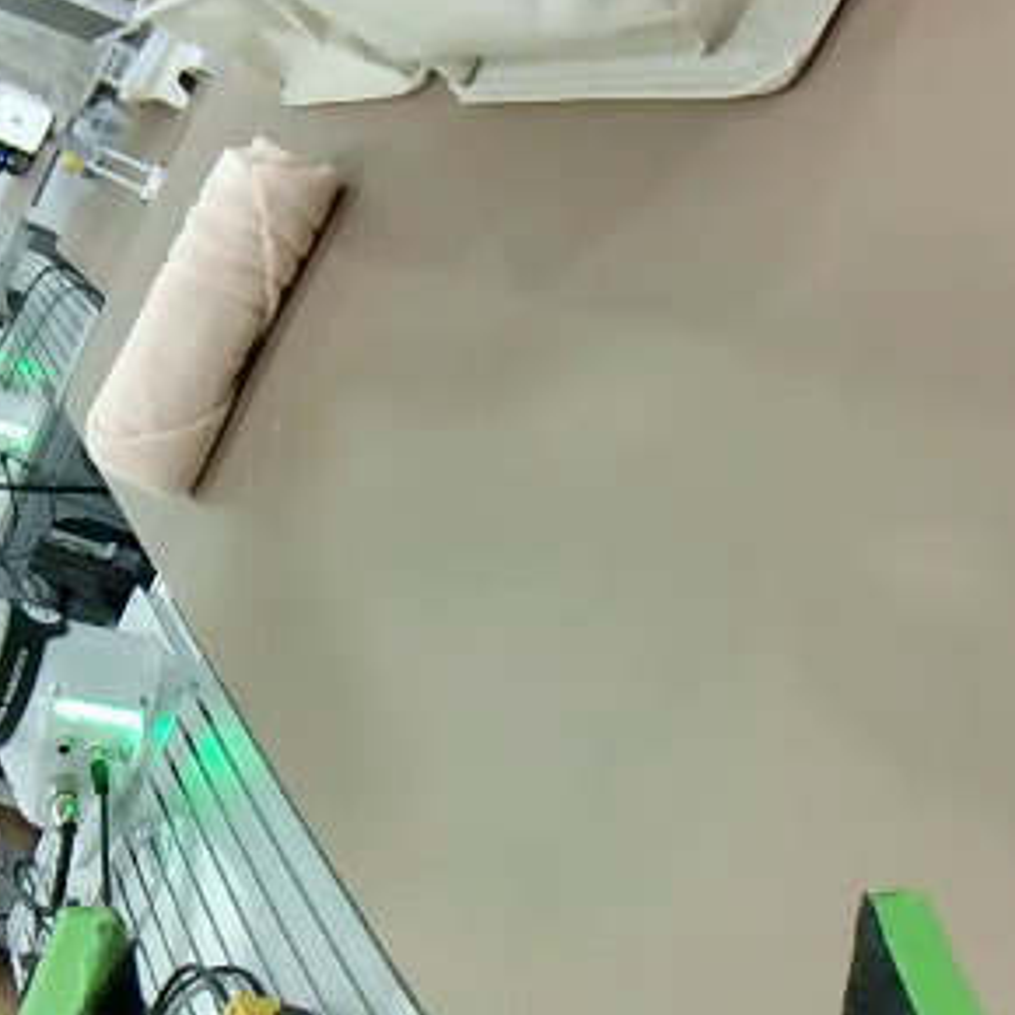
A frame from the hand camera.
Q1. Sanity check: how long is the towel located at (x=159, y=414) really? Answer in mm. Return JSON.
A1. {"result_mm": 213}

